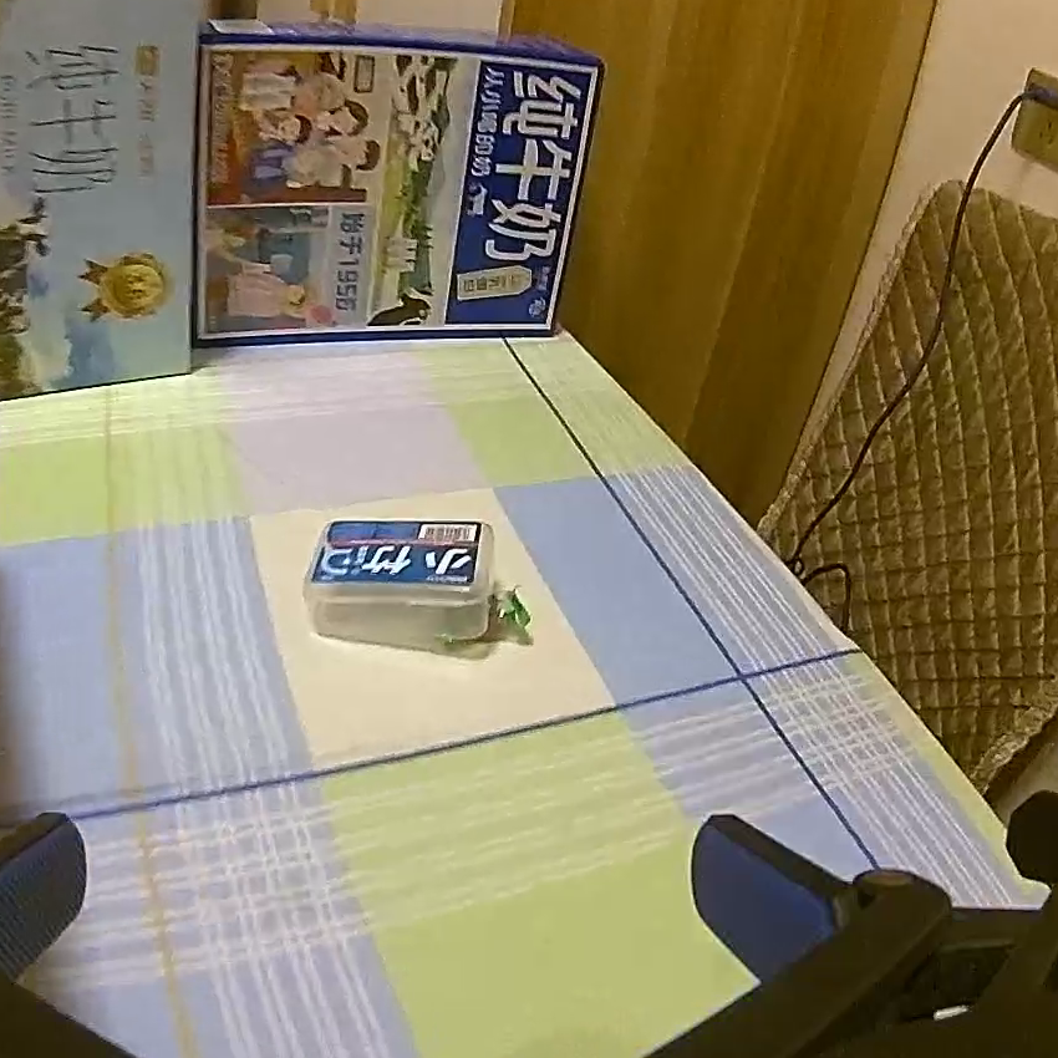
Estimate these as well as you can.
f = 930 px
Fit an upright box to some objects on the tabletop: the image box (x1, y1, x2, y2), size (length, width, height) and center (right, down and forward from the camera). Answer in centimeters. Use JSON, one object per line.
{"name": "small clear plastic box", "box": [304, 520, 494, 650], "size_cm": [8.4, 4.2, 4.6], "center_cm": [-6.0, 2.8, 43.6]}

